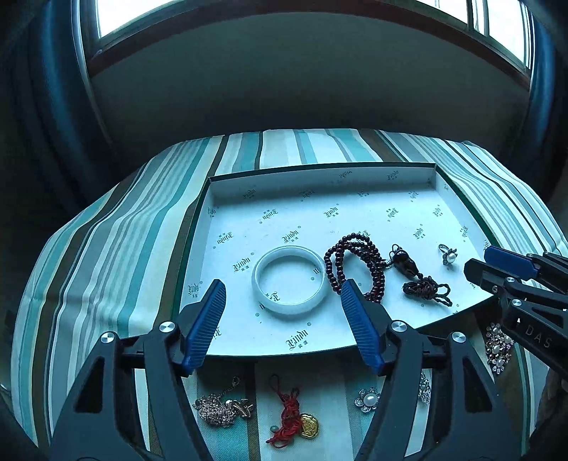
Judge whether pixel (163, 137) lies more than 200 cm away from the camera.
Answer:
no
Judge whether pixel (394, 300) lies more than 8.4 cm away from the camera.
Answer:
yes
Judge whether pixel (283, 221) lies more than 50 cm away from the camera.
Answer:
no
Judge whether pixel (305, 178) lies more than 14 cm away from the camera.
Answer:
yes
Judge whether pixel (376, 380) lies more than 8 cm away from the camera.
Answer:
yes
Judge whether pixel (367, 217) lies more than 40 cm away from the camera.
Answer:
no
